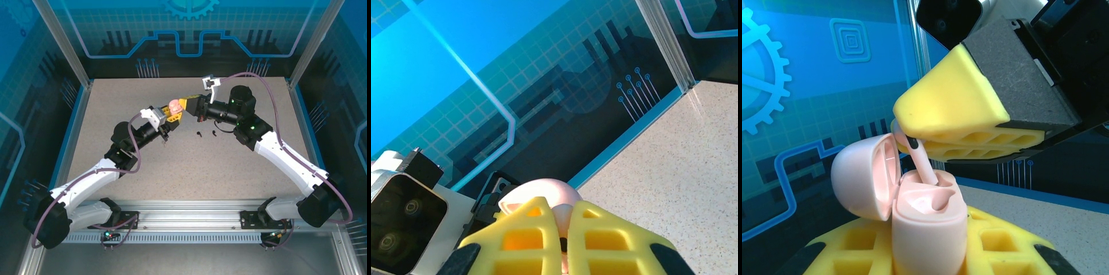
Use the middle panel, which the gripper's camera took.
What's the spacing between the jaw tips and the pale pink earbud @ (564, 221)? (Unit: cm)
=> 1.9 cm
